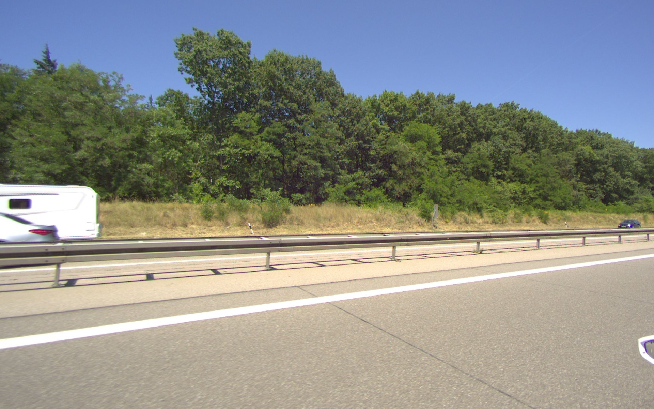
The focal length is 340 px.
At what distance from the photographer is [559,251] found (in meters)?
12.2

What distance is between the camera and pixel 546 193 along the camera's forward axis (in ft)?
221

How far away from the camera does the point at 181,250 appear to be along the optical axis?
6784 millimetres

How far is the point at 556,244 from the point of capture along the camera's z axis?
1496 cm

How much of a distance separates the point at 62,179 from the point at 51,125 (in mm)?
8038

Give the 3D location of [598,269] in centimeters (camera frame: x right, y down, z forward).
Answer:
(689, 154, 858)

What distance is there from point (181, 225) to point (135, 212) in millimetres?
9679

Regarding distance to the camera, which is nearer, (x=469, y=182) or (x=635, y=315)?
(x=635, y=315)

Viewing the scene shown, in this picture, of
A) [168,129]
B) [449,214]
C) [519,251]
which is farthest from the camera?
[449,214]

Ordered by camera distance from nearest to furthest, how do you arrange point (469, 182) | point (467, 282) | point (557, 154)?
point (467, 282)
point (469, 182)
point (557, 154)

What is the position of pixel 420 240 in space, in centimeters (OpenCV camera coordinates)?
(277, 97, 1024)

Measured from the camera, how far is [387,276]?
281 inches

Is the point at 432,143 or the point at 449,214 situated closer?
the point at 449,214

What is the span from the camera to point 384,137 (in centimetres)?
5160

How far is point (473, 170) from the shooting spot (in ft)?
217

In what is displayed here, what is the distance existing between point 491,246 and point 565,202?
70.8 m

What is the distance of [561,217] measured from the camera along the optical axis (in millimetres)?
55740

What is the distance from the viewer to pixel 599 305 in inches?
211

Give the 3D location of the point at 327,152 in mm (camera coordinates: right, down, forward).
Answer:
(-183, -6300, 40182)

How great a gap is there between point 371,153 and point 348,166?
4114mm

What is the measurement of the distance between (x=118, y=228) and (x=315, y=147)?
103ft

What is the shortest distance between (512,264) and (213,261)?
26.6ft
